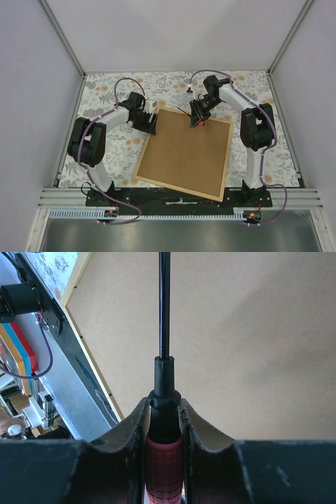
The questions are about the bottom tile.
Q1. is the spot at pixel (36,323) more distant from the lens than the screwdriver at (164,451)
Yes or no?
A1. Yes.

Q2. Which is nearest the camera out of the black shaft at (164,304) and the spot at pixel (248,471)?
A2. The spot at pixel (248,471) is nearer.

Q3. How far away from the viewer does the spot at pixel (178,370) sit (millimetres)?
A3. 252 mm.

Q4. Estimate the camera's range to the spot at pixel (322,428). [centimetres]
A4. Its depth is about 16.5 cm.

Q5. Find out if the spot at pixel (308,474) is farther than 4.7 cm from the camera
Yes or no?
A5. No.

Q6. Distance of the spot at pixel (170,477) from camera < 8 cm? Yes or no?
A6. No.

